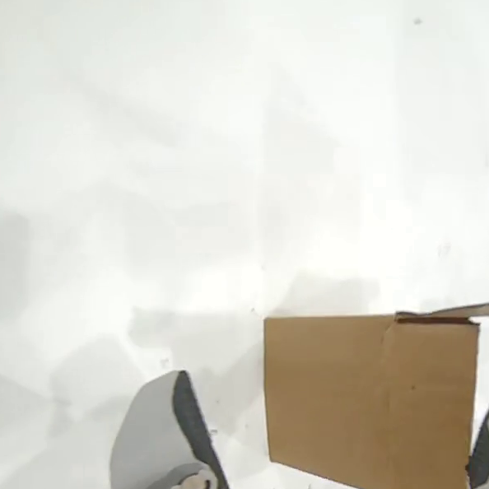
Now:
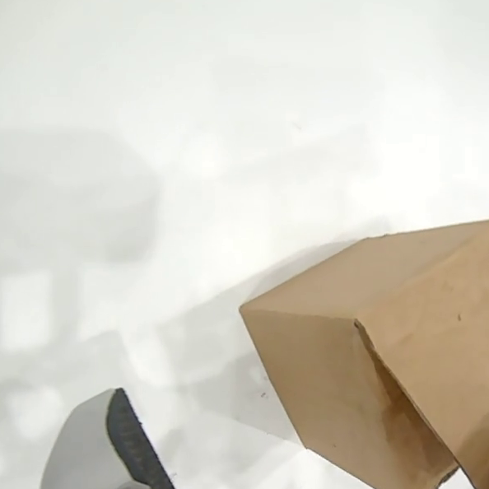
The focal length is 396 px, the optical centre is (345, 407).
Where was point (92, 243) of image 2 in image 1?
[141, 119]
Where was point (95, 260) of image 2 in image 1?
[141, 134]
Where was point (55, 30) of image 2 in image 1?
out of view
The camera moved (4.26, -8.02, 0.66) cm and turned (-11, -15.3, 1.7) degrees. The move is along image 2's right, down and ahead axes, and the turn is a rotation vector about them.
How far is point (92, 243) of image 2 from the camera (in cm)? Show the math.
Match in image 1: (141, 119)
Lens distortion: too large to triangulate
Estimated depth ≈ 13.1 cm
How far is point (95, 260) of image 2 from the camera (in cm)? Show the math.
Match in image 1: (141, 134)
Lens distortion: too large to triangulate
Estimated depth ≈ 13.3 cm
